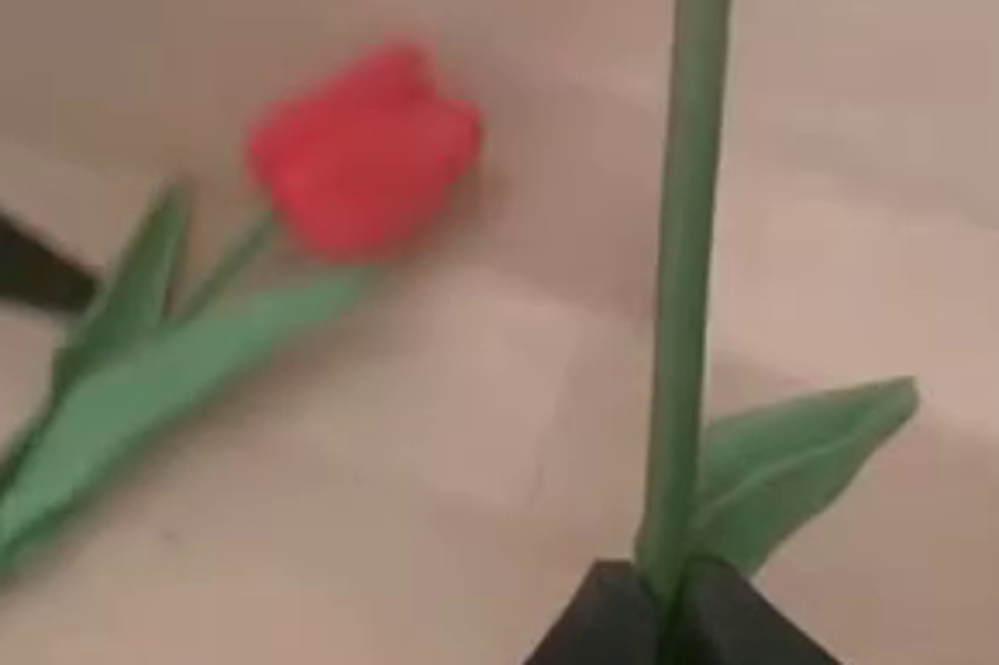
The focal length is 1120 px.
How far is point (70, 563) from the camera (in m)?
0.239
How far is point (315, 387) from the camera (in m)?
0.240
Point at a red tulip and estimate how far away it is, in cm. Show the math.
Pixel: (366, 142)
Opposite edges: (281, 223), (447, 89)
Span in the image = sqrt((447 - 281)^2 + (223 - 89)^2) = 213 px
Physical span ≈ 4.3 cm
Distance = focal length * physical span / span in the image = 1120 * 4.3 / 213 = 22.6 cm
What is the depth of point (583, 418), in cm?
23.5
